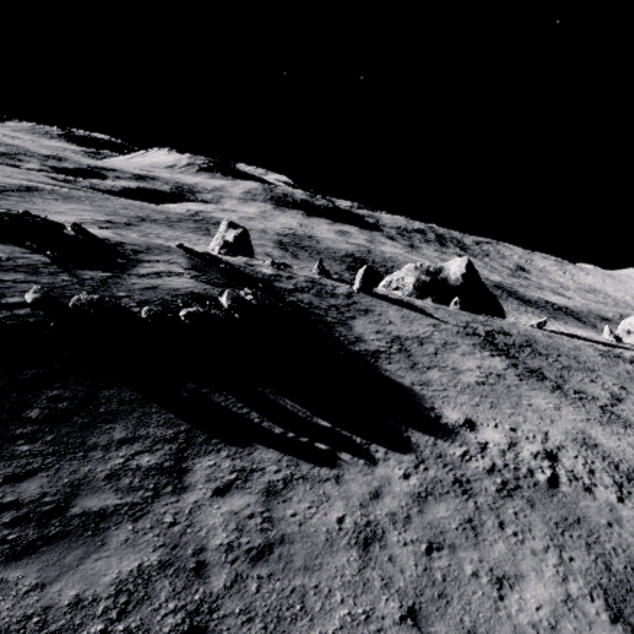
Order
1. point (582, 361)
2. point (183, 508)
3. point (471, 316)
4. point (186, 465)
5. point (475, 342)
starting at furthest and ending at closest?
1. point (471, 316)
2. point (582, 361)
3. point (475, 342)
4. point (186, 465)
5. point (183, 508)

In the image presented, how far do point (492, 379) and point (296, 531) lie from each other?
18043mm

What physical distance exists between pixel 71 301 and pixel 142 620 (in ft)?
36.3

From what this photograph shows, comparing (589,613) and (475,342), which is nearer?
(589,613)

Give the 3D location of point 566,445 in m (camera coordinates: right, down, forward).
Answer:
(10.29, 5.15, 19.53)

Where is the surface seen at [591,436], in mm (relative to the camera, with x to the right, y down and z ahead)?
(12327, 5238, 21231)

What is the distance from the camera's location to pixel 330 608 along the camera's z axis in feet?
29.9

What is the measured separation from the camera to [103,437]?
11.8 m

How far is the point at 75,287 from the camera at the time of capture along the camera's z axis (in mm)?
17890

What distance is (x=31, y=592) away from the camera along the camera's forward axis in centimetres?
776

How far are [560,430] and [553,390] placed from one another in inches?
259

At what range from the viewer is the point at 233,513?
10.8m

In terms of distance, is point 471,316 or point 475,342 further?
point 471,316

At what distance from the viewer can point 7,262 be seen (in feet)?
59.2

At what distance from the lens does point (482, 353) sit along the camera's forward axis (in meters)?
30.5

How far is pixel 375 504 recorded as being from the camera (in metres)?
12.5

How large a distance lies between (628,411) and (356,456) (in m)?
20.3

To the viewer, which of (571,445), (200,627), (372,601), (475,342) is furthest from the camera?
(475,342)

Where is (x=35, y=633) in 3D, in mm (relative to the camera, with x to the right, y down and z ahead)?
(-3953, 4394, 7233)

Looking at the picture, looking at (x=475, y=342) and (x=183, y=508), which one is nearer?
(x=183, y=508)

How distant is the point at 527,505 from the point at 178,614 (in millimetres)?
10448

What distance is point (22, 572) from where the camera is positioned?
8.02m

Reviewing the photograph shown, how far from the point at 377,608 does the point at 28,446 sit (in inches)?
317
